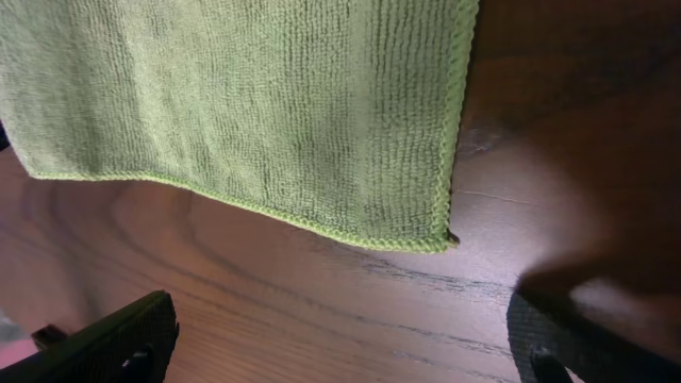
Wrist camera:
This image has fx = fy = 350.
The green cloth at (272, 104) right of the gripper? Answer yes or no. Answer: No.
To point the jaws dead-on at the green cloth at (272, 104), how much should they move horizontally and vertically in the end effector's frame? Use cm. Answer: Left 2.2cm, up 4.8cm.
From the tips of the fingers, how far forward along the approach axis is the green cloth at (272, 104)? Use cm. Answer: Around 4.8cm.
